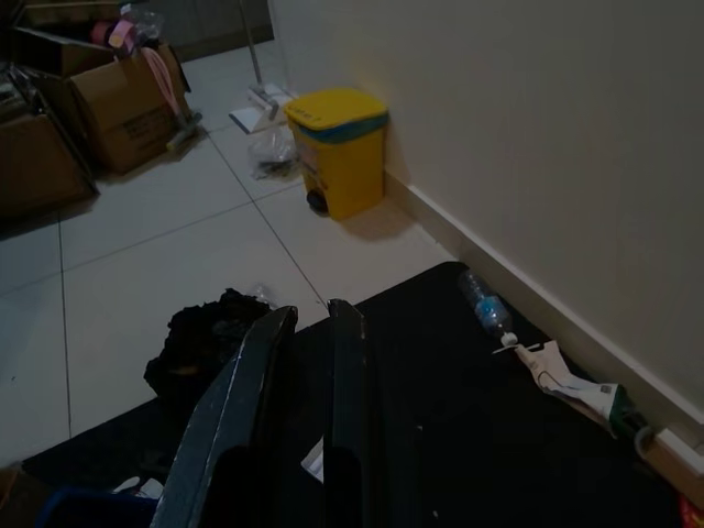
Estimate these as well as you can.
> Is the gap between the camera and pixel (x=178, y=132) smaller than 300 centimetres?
Yes.
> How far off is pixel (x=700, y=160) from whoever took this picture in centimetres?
56.5
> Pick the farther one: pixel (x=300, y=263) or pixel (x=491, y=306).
pixel (x=300, y=263)
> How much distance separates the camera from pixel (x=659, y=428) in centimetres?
75.7
